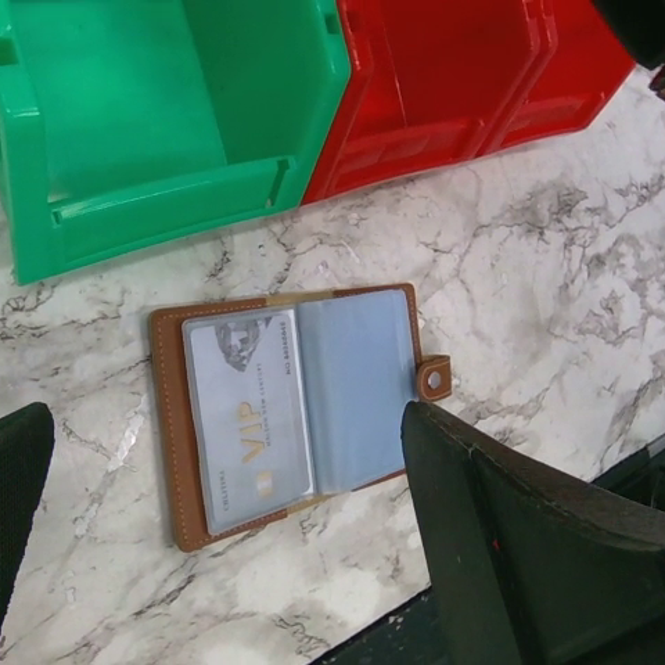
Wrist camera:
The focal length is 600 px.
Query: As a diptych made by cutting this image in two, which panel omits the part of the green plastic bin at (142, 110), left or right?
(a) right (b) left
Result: a
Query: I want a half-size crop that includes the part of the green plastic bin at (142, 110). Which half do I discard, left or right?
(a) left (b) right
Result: b
